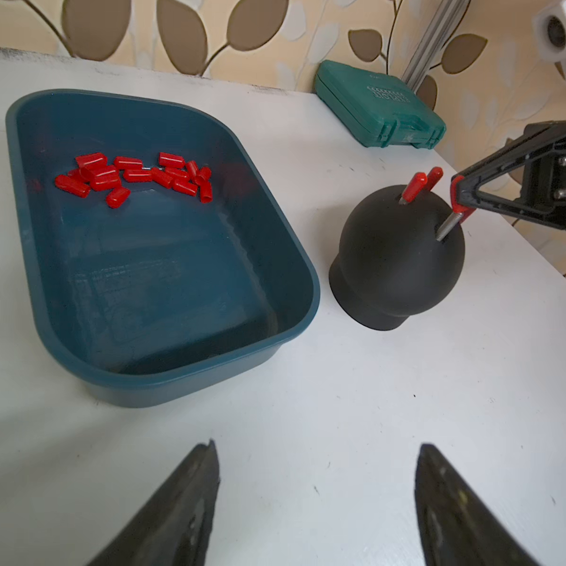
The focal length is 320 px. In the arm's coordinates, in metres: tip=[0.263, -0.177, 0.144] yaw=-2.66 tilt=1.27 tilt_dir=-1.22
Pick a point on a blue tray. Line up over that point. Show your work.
Blue tray: at (173, 288)
Going straight down, the gripper lands at: (227, 534)
Gap right in the picture ≈ -0.075 m
Gap up in the picture ≈ 0.148 m
Picture right, in the arm's axes = (cos(yaw), sin(yaw)) = (cos(-2.66), sin(-2.66)) = (-0.886, -0.463)
Picture up, in the arm's axes = (-sin(yaw), cos(yaw)) = (0.463, -0.886)
Move = gap right × picture right + gap up × picture up = -0.075 × (-0.886, -0.463) + 0.148 × (0.463, -0.886) = (0.135, -0.096) m
New position = tip + move = (0.263, -0.177) + (0.135, -0.096) = (0.398, -0.273) m
Length of the move = √(0.135² + (-0.096)²) = 0.166 m
Already lined up (within 0.02 m)? 0.166 ≥ 0.02, so no
